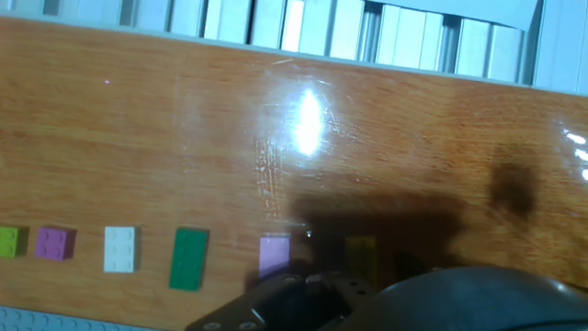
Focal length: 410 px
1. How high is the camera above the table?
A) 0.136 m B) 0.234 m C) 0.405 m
B) 0.234 m
